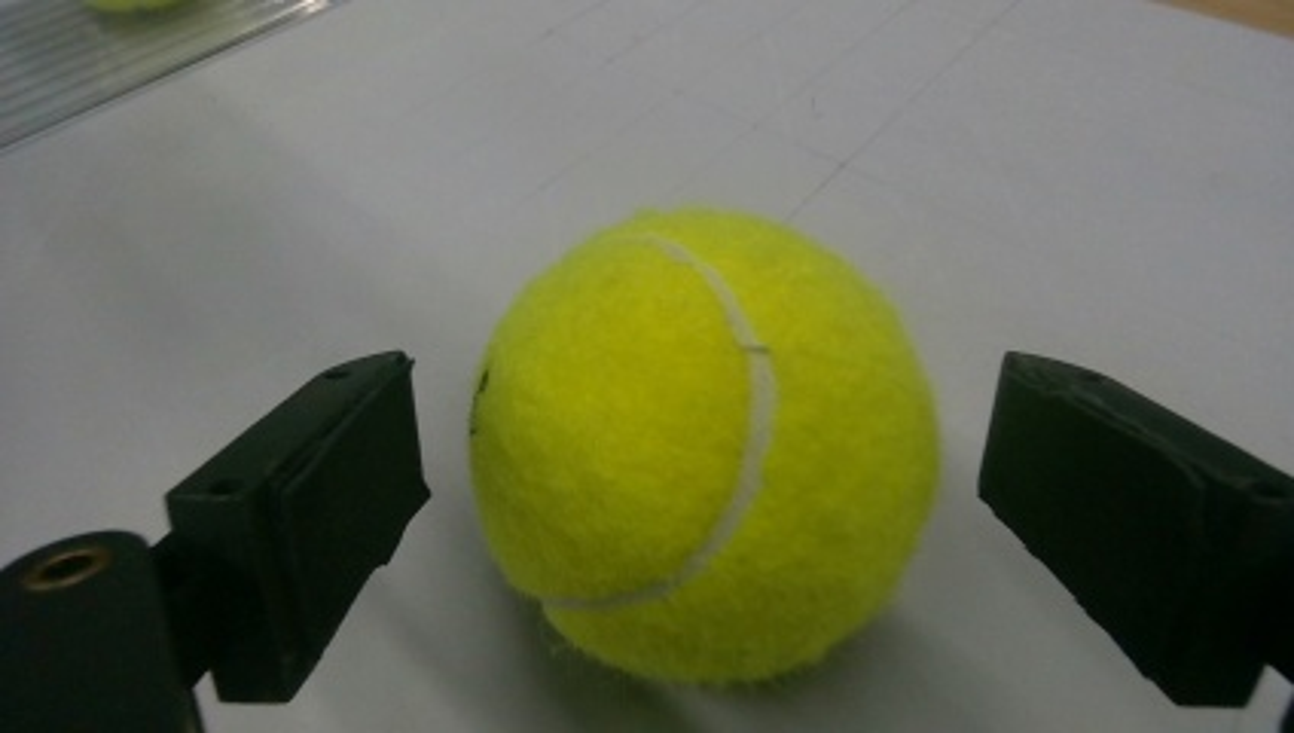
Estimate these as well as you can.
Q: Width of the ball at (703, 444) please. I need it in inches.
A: 2.4
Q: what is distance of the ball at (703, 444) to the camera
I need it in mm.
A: 73
